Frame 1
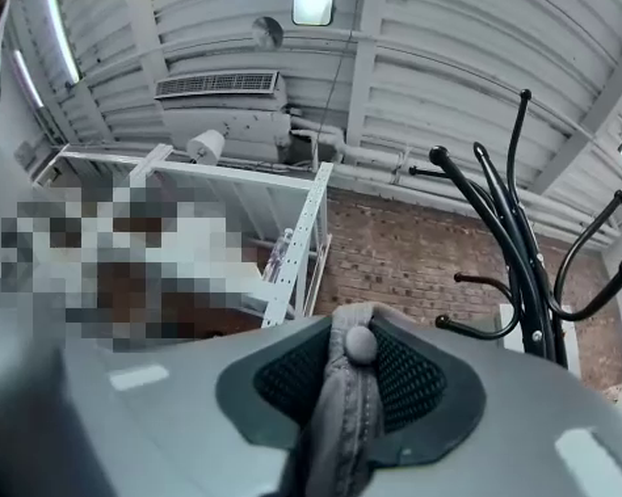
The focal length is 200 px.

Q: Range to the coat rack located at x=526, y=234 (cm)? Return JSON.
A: {"result_cm": 17.9}
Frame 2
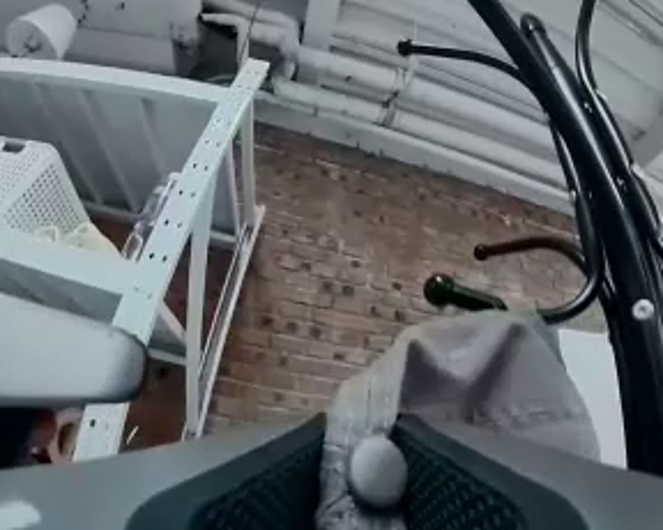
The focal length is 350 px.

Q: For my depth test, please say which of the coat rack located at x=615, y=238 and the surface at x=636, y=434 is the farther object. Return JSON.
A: {"result": "coat rack located at x=615, y=238"}
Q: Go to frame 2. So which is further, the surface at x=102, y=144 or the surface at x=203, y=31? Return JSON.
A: {"result": "surface at x=203, y=31"}
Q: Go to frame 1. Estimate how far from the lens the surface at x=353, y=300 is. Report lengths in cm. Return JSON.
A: {"result_cm": 118.3}
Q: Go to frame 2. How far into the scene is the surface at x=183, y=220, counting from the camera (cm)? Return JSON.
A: {"result_cm": 51.7}
